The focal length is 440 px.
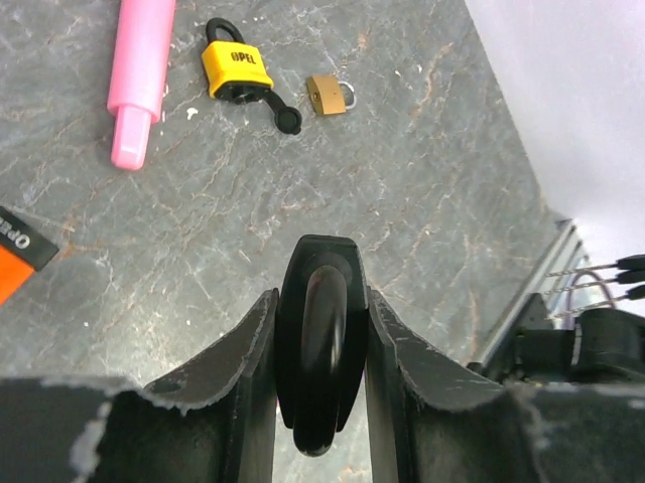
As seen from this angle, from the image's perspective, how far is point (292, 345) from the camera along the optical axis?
0.11 meters

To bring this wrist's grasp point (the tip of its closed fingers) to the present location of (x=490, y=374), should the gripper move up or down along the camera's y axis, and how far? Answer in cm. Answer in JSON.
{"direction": "down", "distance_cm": 13.5}

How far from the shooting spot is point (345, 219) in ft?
1.34

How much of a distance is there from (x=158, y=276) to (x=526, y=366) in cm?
43.8

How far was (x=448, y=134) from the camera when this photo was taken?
54.4cm

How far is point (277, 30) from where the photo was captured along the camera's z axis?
0.40 m

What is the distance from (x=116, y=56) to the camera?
0.28 metres

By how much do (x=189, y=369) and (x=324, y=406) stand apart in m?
0.04

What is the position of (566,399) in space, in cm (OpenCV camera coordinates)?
(1.9, 1.2, 3.2)

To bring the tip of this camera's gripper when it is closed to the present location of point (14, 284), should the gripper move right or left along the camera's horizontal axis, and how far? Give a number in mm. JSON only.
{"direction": "left", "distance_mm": 161}

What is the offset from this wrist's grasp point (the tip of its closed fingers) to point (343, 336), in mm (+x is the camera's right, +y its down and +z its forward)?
(5, 4, -43)

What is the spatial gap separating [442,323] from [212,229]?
27.8cm

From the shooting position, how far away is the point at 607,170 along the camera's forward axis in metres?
0.66

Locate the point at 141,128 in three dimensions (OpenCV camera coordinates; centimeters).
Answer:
(-11.4, -7.1, 27.6)

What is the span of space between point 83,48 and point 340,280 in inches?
10.84

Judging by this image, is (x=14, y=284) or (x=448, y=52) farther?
(x=448, y=52)

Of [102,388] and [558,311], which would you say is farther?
[558,311]

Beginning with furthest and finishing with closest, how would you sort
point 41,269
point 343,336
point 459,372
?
point 41,269, point 343,336, point 459,372

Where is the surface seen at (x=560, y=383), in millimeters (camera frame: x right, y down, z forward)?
(272, 163, 490)

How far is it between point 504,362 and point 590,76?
16.81 inches

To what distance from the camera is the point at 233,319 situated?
0.32 meters

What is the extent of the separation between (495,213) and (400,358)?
21.53 inches

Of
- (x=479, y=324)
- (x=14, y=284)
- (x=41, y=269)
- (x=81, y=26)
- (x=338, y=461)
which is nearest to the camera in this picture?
(x=14, y=284)

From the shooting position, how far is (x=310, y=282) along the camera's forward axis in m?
0.11

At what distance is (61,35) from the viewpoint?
280 mm

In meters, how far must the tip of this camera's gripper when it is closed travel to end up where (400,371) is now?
0.07

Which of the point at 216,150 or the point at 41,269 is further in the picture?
the point at 216,150
